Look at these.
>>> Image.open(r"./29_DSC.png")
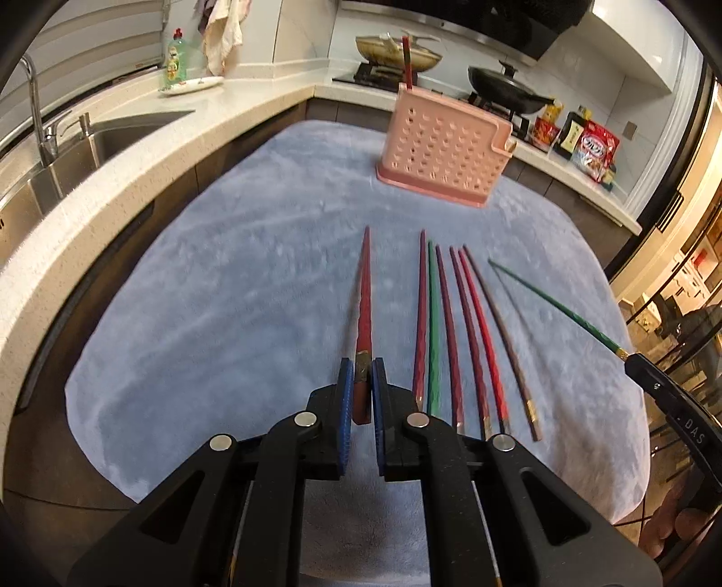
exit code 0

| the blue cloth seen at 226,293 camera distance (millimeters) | 217 |
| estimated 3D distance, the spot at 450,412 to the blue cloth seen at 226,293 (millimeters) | 206 |
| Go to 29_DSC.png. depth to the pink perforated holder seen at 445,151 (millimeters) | 340 |
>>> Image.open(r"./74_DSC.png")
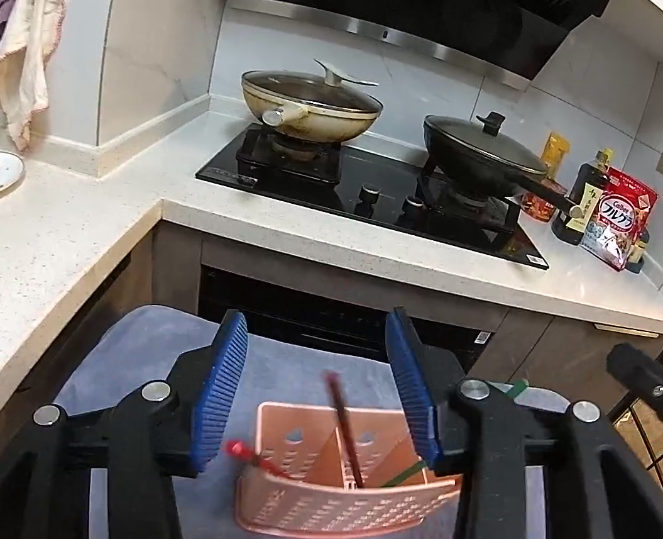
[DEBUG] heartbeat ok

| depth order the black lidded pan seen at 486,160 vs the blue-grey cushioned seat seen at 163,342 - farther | black lidded pan |
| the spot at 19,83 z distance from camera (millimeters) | 453 |
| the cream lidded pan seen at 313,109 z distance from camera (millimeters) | 682 |
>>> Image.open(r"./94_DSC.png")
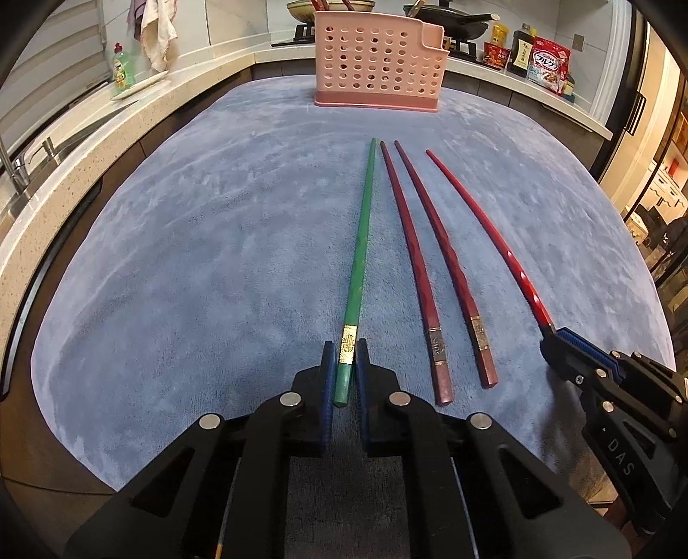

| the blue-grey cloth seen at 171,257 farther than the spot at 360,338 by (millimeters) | 29 |
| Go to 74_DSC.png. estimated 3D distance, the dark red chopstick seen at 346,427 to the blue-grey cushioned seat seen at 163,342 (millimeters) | 273 |
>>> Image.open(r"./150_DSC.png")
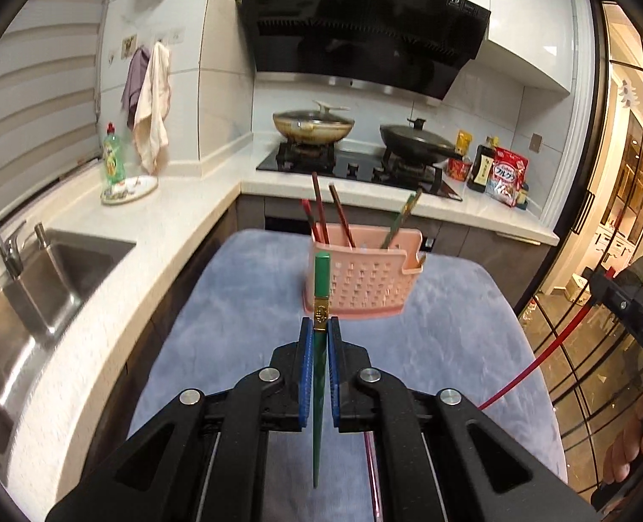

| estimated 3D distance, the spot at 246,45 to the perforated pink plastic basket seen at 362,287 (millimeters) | 1098 |
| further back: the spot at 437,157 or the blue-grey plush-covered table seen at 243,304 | spot at 437,157 |
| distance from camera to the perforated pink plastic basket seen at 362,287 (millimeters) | 403 |
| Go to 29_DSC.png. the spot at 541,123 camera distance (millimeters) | 864 |
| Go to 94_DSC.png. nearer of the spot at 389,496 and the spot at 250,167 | spot at 389,496 |
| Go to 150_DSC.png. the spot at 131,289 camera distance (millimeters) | 343 |
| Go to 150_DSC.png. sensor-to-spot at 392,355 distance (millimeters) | 391 |
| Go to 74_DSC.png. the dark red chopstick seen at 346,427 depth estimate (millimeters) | 274 |
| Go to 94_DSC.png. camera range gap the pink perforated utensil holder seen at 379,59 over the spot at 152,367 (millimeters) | 142 |
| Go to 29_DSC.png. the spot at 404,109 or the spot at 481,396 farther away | spot at 404,109 |
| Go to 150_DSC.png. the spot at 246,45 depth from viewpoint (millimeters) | 788 |
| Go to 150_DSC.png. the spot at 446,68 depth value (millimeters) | 790 |
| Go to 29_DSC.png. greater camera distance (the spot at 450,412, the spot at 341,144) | spot at 341,144 |
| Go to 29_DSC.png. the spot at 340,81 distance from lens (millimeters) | 685 |
